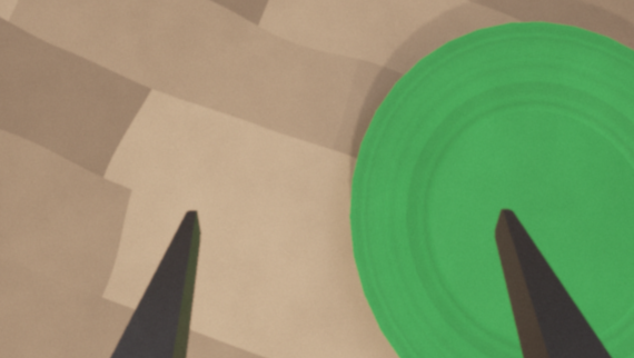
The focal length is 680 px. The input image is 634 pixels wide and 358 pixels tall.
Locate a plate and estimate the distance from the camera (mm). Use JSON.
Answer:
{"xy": [581, 195], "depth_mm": 404}

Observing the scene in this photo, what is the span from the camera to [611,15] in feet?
1.423

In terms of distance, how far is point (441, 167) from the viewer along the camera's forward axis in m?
0.393

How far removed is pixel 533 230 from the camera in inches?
15.57

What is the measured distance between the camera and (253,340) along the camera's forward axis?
0.364 metres

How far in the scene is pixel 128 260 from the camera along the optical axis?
14.24 inches

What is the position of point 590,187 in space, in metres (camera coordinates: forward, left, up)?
(0.406, -0.163, -0.005)

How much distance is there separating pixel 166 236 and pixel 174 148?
0.049 metres

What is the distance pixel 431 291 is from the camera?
0.375 m

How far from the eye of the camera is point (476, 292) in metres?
0.384

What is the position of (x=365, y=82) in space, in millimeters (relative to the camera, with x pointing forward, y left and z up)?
(400, -29, 57)

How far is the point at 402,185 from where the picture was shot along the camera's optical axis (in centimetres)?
38.1
